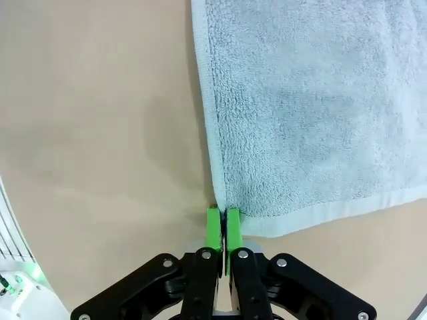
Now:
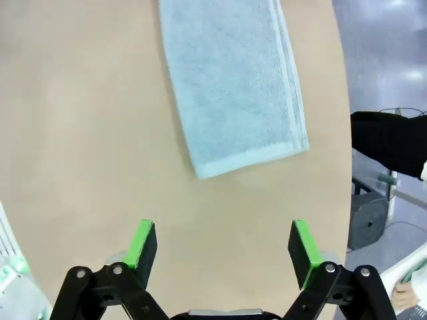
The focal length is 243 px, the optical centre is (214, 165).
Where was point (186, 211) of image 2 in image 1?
[366, 249]
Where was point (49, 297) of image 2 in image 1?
out of view
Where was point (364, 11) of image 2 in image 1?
out of view
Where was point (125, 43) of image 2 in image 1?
out of view
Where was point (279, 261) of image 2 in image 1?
[402, 289]
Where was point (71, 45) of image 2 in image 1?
out of view
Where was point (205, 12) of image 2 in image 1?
out of view
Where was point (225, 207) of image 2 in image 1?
[400, 240]
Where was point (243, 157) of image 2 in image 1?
out of view
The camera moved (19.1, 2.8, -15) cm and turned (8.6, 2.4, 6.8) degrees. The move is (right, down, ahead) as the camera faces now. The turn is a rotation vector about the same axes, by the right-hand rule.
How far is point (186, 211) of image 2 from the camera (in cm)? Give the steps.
Match in image 1: (366, 249)
Lens distortion: too large to triangulate
Depth by eye ≈ 33.8 cm
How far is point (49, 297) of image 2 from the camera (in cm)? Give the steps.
Match in image 1: out of view, so can't triangulate
Depth by eye ≈ 33.0 cm
